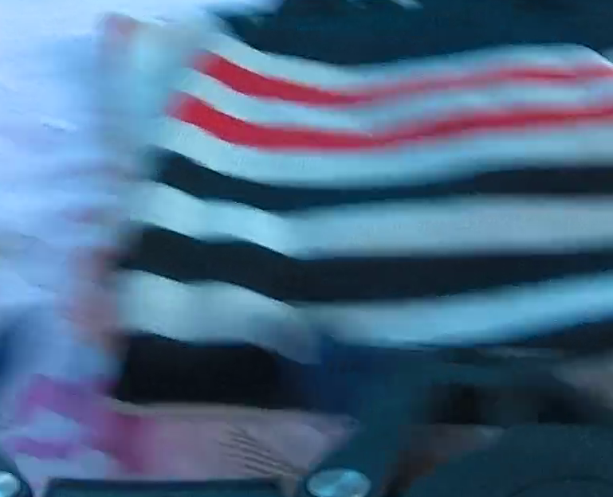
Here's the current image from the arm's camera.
For my depth test, please say which of the point at <44, 296> and the point at <249, 129> is the farther object.
Answer:
the point at <249, 129>
Find the distance between the point at <195, 259> and the camera. A rough figure will do.
Answer:
7 inches
Do you think the point at <272, 46> or the point at <314, 240> is closer to the camera?
Answer:
the point at <314, 240>
Estimate the camera's range to the point at <255, 318>. A rough figure will do.
Answer:
7 inches
